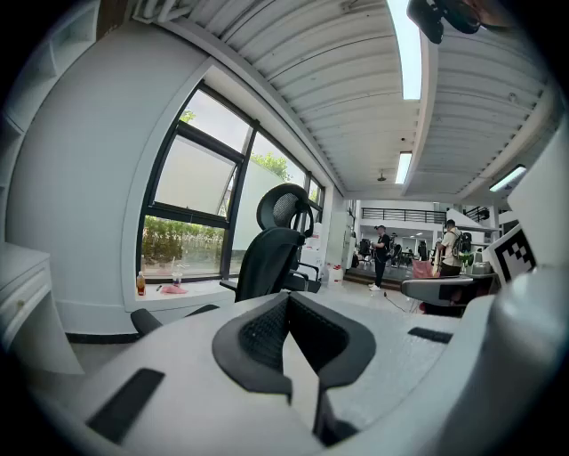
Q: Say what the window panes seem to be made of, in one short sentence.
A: The window panes seem to be made of clear glass.
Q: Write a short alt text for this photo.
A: A fisheye view of a bright white room with a black mesh chair beside large windows and people standing in the background.
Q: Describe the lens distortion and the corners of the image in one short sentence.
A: The wide-angle lens bends straight lines into curves, and the corners fade to black.
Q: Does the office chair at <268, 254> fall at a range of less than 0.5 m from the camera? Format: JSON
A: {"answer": true}
